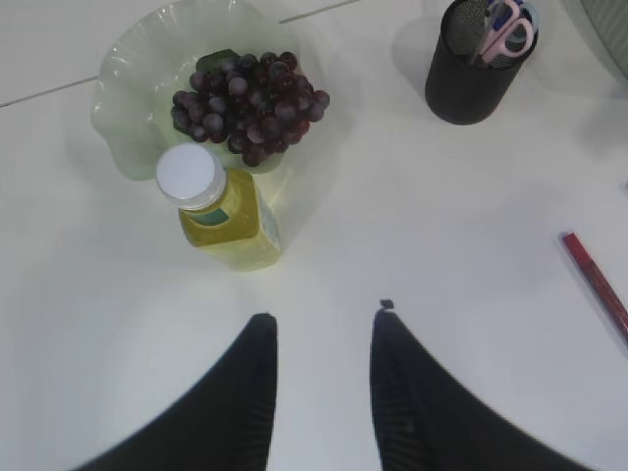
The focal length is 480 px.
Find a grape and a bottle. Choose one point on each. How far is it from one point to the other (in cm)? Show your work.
Grape: pixel (287, 58), depth ≈ 46.3 cm
Bottle: pixel (228, 221), depth ≈ 35.2 cm
Difference across the image ≈ 16.0 cm
Depth difference = 46.3 − 35.2 = 11.1 cm
Distance = √(difference across the image² + depth difference²) = √(16.0² + 11.1²) = 19.5 cm
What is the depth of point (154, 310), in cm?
48.5
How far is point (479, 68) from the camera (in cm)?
41.6
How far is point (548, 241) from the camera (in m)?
0.47
